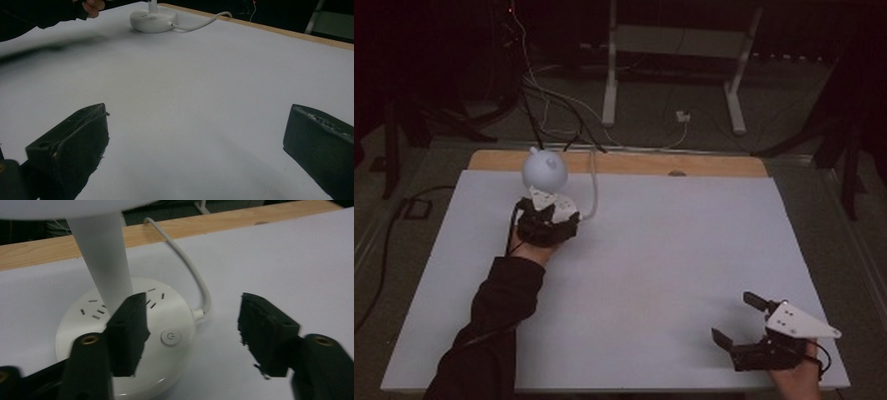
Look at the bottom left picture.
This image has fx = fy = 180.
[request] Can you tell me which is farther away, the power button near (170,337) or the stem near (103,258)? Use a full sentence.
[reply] Between the stem near (103,258) and the power button near (170,337), the one that lies farther from the camera is the power button.
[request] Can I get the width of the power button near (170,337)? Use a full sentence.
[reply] A gripper closing on the power button near (170,337) needs an opening of about 0.6 in.
